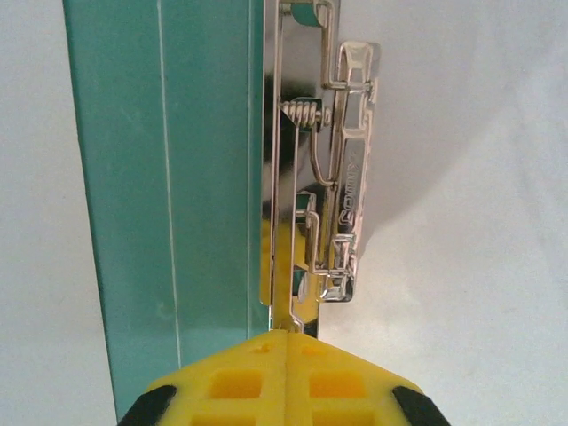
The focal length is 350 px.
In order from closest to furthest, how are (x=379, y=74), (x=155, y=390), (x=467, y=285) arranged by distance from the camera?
(x=155, y=390) → (x=379, y=74) → (x=467, y=285)

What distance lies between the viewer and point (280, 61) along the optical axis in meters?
0.08

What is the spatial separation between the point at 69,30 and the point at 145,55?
0.054 ft

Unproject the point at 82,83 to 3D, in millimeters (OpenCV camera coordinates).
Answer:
(-44, -29, 76)

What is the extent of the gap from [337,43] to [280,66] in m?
0.01

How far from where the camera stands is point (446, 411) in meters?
0.12

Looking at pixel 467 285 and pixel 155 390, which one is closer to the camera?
pixel 155 390

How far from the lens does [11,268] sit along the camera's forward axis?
0.287 ft

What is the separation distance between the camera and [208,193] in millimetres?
86

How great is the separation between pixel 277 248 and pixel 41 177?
0.06 m

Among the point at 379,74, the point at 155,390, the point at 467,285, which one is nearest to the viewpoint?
the point at 155,390

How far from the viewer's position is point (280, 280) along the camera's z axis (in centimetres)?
9.0

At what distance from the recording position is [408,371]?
11.6cm

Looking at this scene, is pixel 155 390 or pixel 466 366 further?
pixel 466 366

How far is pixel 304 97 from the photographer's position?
8.2 centimetres

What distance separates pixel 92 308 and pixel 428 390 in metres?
0.11

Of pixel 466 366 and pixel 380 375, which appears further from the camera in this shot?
pixel 466 366

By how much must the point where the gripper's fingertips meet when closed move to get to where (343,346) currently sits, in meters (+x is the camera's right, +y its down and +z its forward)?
(0.018, 0.005, 0.016)

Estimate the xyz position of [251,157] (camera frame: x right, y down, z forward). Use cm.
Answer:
(-0.8, -1.4, 8.6)

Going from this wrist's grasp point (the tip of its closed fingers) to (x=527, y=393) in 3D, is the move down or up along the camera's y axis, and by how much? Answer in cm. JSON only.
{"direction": "down", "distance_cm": 3.0}

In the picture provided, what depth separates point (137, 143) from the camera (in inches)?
3.16

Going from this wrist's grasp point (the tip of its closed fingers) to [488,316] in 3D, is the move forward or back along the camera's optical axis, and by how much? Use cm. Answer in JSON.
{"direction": "forward", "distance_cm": 2.2}

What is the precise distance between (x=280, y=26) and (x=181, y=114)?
3.0cm

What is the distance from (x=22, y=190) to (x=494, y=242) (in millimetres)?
131

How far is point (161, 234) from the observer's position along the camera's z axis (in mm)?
87

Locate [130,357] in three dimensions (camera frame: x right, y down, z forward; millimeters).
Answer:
(-42, 39, 96)

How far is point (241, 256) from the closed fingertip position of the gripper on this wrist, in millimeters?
28
